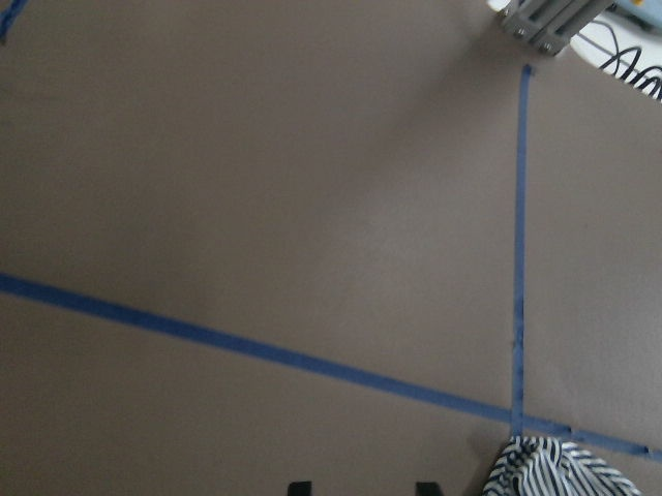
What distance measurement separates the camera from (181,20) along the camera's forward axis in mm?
348

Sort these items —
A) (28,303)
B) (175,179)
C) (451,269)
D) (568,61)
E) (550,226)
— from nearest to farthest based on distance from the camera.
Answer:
(28,303) → (175,179) → (451,269) → (550,226) → (568,61)

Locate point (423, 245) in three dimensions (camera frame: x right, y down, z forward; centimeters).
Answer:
(6.9, -0.4, 36.0)

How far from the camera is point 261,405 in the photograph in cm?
28.1

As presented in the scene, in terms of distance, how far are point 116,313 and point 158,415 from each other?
0.061 metres

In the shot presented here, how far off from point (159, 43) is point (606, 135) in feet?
1.408

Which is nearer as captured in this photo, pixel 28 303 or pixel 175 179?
pixel 28 303

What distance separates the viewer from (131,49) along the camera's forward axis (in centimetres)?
32.6

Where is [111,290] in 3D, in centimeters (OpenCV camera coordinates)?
(-12.5, 2.3, 27.2)

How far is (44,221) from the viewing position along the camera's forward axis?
0.890ft

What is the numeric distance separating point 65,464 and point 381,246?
8.96 inches

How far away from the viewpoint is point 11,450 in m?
0.232

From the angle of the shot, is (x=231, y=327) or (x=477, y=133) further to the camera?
(x=477, y=133)

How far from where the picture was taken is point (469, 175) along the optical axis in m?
0.401

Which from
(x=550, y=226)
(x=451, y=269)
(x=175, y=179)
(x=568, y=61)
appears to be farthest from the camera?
(x=568, y=61)

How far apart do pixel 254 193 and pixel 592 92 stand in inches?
15.48

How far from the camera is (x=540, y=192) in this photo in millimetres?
426

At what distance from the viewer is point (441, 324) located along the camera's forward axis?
34.3 centimetres

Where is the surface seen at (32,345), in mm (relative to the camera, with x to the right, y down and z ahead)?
(-155, 49, 249)

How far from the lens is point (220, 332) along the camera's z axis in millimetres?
287

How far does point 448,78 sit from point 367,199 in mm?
160

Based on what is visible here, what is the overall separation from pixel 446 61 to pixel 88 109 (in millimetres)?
302

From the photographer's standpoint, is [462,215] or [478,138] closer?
[462,215]
